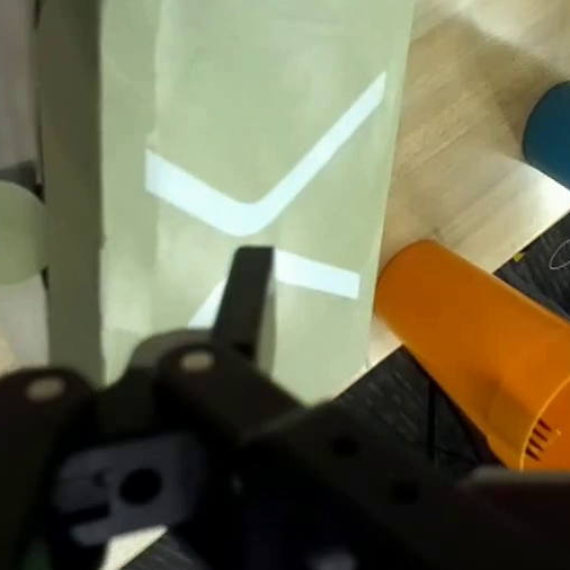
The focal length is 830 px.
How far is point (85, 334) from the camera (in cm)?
20.8
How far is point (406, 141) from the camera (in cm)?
49.4
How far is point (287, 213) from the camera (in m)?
0.239
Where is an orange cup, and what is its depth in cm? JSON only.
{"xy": [537, 379], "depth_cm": 42.0}
